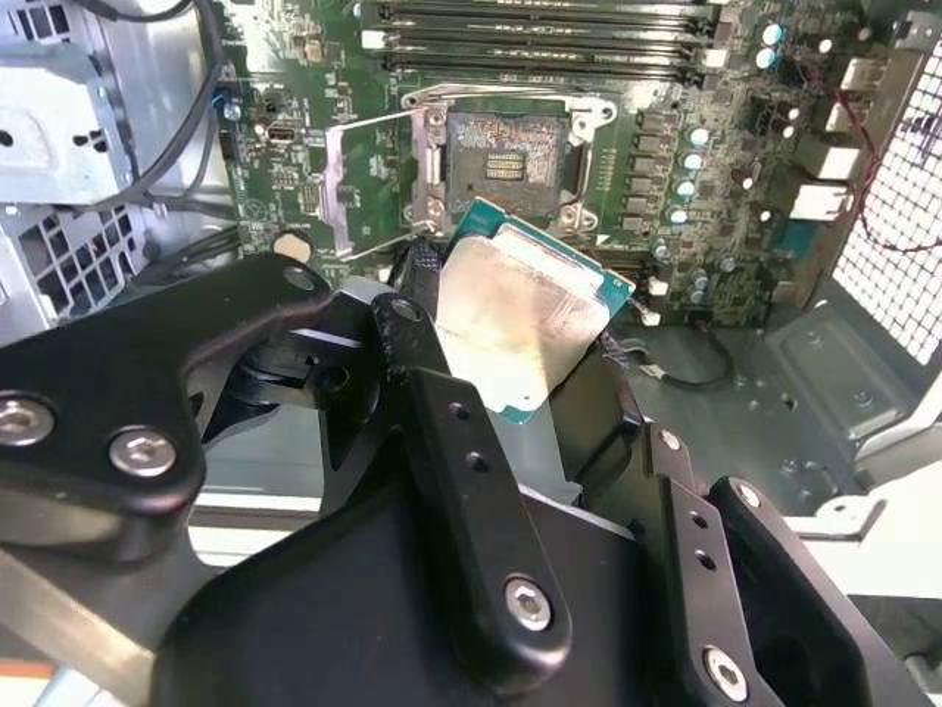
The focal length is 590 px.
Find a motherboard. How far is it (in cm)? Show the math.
Location: (674, 139)
Opposite edges: (227, 163), (860, 163)
Size in the image = 860 - 227 = 633 px
Actual size: about 30.3 cm
Distance from the camera = focal length * actual size / size in the image = 590 * 30.3 / 633 = 28.2 cm
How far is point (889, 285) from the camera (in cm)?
24.7
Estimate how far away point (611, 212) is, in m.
0.308
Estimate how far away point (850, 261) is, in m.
0.273
